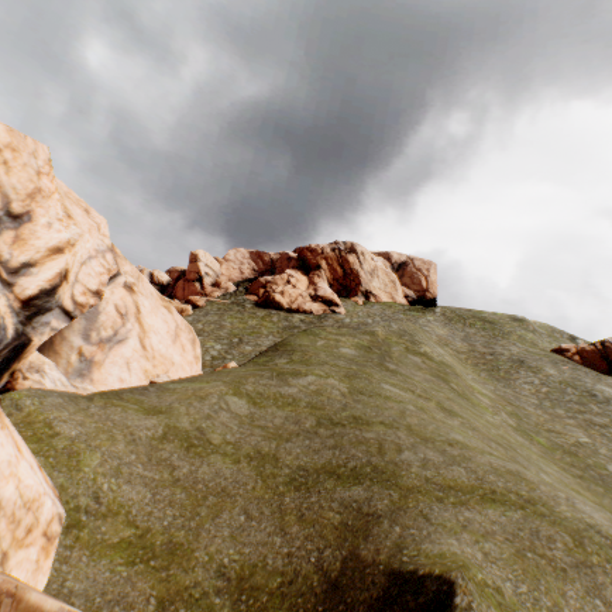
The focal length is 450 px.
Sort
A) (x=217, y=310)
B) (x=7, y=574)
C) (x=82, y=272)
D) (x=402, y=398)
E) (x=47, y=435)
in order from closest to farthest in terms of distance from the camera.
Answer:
(x=7, y=574) < (x=47, y=435) < (x=82, y=272) < (x=402, y=398) < (x=217, y=310)

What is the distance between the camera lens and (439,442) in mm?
12260

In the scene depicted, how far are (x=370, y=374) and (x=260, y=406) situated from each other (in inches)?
297

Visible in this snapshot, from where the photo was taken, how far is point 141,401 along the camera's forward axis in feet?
44.3

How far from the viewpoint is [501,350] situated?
5124 centimetres

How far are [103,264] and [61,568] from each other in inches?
415

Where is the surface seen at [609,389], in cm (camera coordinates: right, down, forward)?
(2509, 694, 3731)

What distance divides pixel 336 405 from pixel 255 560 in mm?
7523

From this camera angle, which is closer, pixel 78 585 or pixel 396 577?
pixel 396 577

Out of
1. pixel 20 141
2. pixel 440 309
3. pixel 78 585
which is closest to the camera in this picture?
pixel 78 585

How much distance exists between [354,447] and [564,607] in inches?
225

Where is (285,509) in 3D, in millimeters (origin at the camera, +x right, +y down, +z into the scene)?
(-407, 4117, 9215)

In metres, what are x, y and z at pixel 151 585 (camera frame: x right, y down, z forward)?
(-2.44, 4.43, 7.26)

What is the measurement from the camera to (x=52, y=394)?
11.8m

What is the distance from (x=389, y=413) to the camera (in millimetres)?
14540

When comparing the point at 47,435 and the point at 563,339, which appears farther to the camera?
the point at 563,339

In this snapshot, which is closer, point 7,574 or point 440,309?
point 7,574

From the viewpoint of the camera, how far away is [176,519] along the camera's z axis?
29.0 ft

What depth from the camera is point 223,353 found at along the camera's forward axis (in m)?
42.6

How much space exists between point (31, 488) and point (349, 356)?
18.9 meters

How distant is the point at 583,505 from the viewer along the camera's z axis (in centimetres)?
966

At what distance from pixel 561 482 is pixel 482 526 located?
10.4 meters

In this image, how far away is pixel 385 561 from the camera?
704 centimetres
